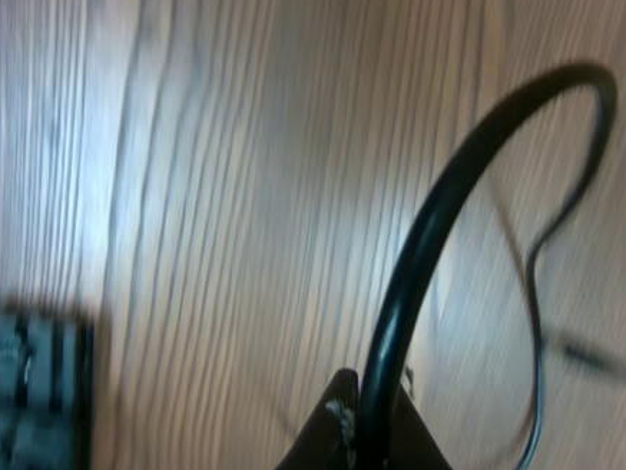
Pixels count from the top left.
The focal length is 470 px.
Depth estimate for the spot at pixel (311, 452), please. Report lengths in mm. 62mm
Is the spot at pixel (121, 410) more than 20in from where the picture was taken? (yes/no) no
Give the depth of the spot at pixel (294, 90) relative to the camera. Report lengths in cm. 24.5cm
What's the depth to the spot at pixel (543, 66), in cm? 22.6cm
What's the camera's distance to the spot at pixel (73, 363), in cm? 28.5cm
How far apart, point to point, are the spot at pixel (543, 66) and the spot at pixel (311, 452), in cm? 23.3cm
